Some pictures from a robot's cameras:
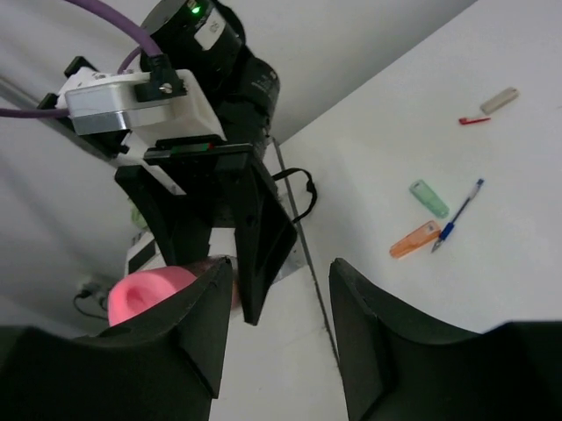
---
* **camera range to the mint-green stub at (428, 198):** 561 mm
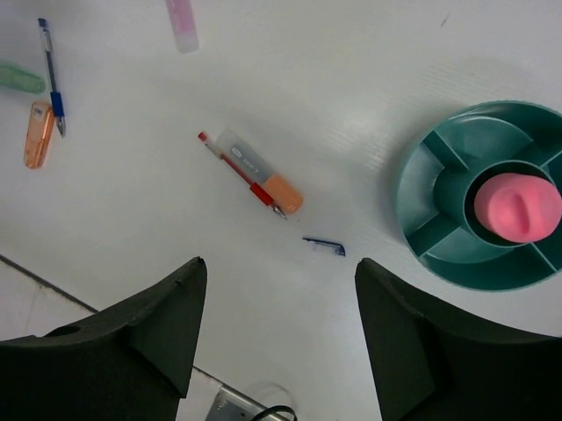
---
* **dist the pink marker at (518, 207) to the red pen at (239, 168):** 274 mm
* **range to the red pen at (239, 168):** 393 mm
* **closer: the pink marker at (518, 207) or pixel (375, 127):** the pink marker at (518, 207)
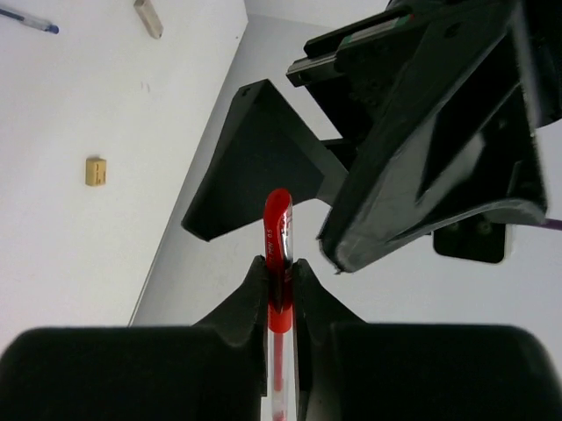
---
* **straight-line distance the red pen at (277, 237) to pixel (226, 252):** 624 mm
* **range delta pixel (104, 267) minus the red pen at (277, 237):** 386 mm
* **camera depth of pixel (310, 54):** 156 mm
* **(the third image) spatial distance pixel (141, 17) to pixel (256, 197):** 423 mm
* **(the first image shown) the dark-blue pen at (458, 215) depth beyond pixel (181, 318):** 444 mm
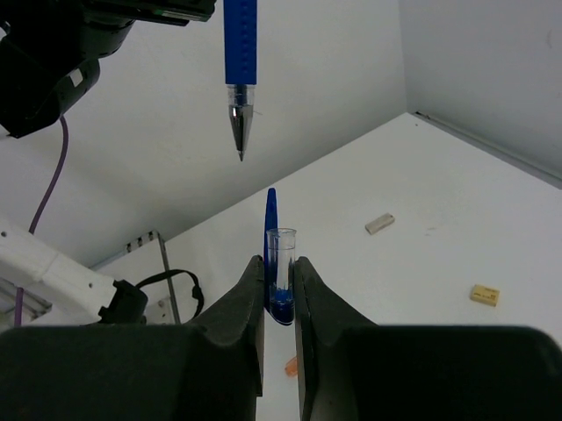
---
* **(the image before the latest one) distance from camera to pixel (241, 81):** 840 mm
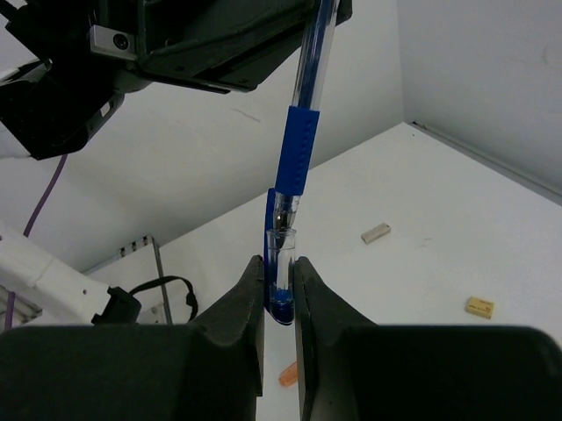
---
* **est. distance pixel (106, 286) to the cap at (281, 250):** 465 mm
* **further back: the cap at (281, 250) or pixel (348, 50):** pixel (348, 50)
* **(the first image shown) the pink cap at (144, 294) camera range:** 165 mm
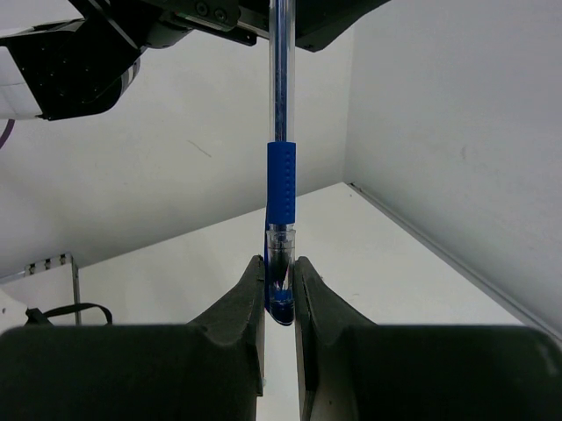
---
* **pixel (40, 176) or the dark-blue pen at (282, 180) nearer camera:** the dark-blue pen at (282, 180)
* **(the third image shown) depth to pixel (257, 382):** 86 mm
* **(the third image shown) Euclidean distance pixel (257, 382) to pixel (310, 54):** 136 mm
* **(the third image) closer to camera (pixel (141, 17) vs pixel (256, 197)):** pixel (256, 197)
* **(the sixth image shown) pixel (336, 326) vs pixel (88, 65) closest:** pixel (336, 326)
